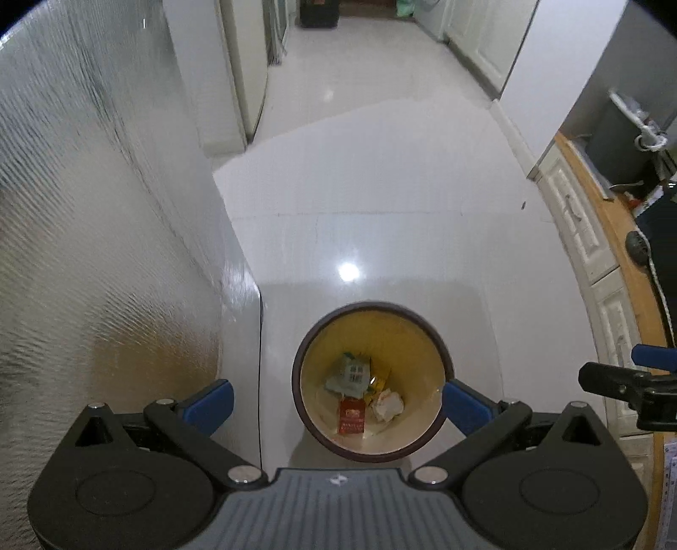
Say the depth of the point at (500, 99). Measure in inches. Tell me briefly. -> About 41.2 inches.
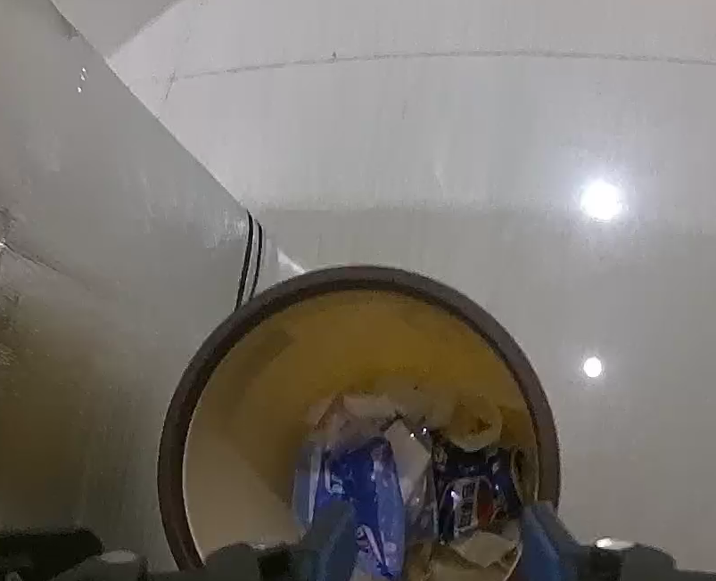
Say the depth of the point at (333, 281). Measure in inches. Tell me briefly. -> About 16.1 inches.
